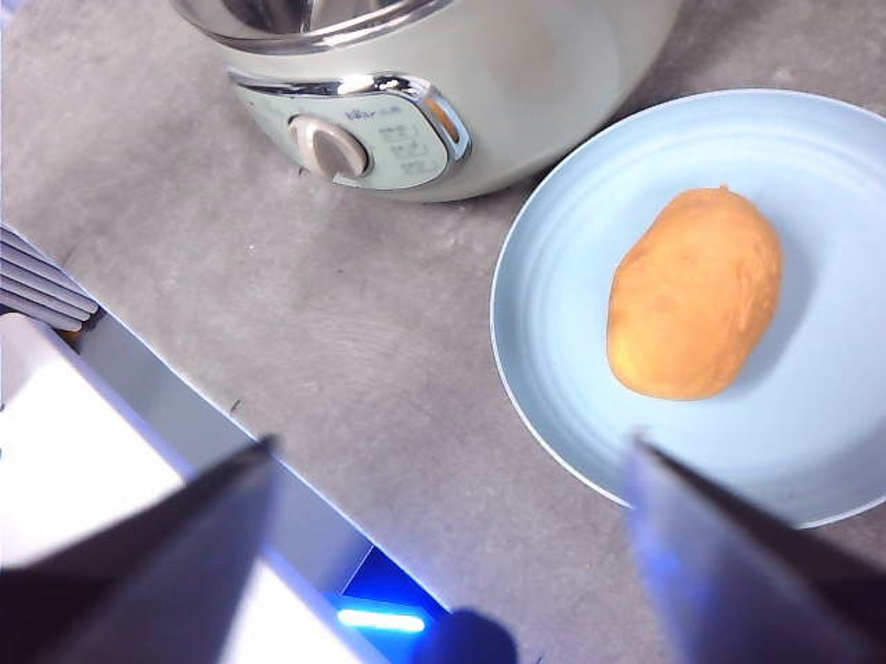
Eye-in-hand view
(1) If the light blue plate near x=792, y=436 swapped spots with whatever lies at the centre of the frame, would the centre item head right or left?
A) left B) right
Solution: B
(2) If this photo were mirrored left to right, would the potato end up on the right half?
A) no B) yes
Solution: A
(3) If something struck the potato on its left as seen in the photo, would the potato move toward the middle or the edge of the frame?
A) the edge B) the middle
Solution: A
